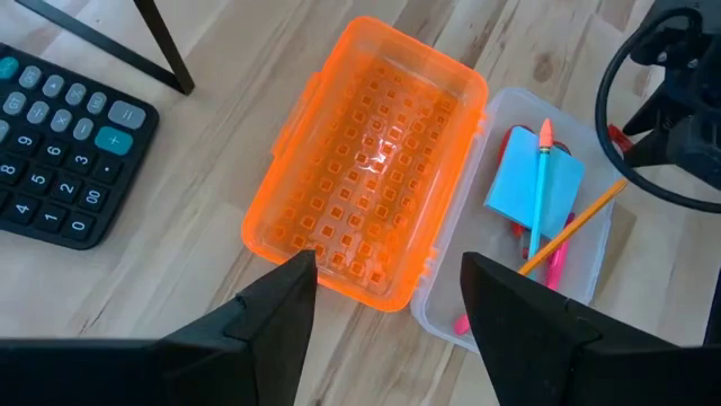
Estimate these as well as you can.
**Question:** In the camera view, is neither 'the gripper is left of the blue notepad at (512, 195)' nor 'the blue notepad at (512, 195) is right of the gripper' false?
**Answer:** yes

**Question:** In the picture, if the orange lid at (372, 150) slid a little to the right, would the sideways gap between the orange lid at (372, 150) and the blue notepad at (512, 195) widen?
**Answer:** no

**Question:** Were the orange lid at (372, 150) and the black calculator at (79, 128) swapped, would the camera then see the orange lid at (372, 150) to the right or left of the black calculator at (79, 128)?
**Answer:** left

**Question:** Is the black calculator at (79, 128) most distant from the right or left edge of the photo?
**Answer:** right

